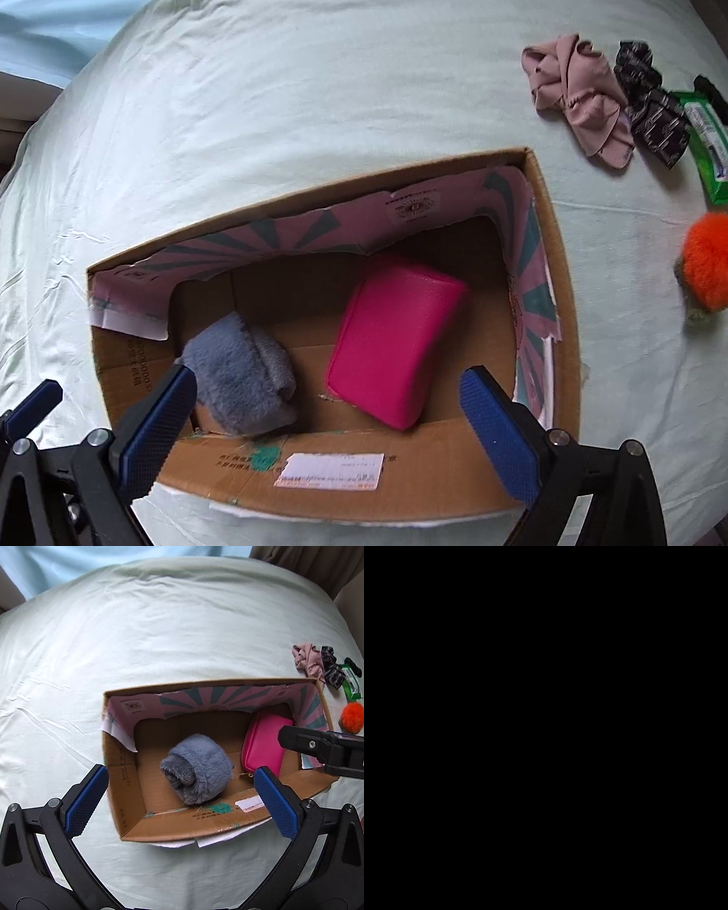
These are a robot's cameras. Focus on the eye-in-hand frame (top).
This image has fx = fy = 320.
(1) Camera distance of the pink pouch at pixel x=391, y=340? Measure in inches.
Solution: 6.8in
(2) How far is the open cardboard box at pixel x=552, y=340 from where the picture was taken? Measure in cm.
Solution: 11.1cm
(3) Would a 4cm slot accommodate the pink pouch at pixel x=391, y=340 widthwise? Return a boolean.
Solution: False
